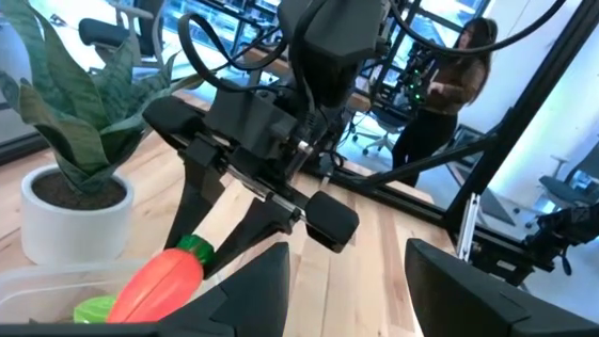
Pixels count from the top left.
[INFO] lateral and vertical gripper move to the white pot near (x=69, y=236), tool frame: left by 240 millimeters, down by 90 millimeters
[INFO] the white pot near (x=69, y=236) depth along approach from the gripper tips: 192 millimeters
